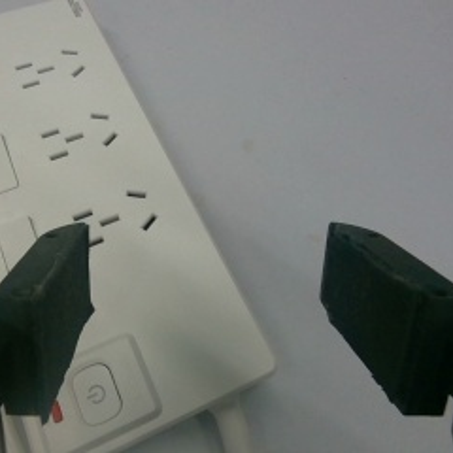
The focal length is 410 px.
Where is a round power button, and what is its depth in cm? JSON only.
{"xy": [95, 395], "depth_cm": 13.5}
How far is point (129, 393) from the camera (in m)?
0.136
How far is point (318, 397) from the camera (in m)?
0.160
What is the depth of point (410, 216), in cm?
19.7
